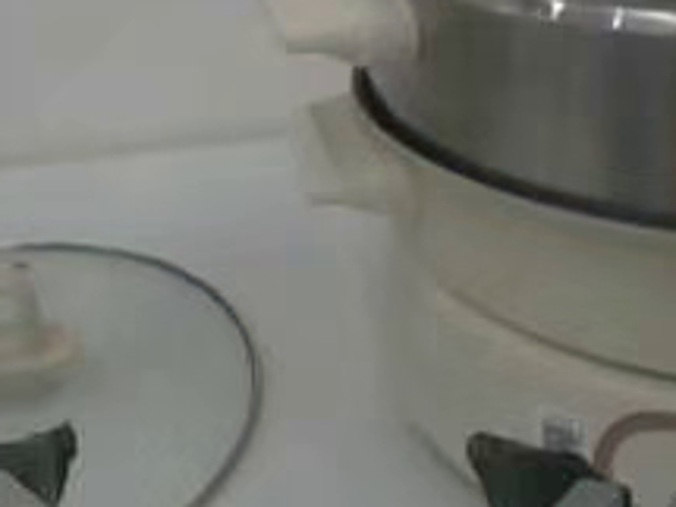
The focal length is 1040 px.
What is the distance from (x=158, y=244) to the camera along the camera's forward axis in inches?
23.61

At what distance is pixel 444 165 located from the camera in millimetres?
339

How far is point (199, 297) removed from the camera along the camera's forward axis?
0.544m

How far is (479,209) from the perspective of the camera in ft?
1.108

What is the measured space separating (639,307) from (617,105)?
0.066 m

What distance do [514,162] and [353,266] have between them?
255 mm

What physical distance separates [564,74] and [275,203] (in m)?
0.356

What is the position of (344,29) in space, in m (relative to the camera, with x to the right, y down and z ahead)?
(0.001, -0.073, 0.336)

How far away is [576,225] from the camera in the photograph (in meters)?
0.313

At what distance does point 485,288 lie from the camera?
0.358 metres

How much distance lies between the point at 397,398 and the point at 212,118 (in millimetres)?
326

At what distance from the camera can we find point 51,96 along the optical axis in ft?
2.276

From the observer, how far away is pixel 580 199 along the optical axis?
0.309 m

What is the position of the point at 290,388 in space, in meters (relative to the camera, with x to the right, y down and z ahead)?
(-0.023, 0.062, 0.482)

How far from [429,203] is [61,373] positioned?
22.4 centimetres

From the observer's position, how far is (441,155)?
341 millimetres

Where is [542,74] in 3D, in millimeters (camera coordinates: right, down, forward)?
(57, -51, 298)
